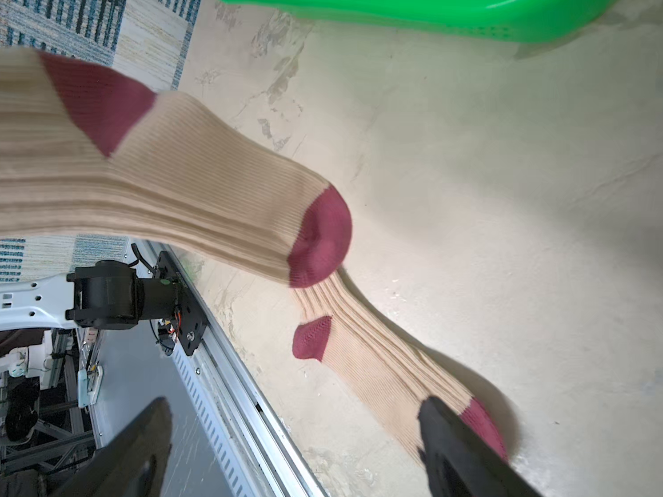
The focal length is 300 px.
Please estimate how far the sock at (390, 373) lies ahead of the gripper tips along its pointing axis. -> About 12cm
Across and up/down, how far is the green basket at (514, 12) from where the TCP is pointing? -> 9cm to the right, 12cm up
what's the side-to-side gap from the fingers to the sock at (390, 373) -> 8cm to the right
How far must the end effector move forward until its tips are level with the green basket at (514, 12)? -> About 10cm
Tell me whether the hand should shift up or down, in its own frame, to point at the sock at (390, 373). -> Down
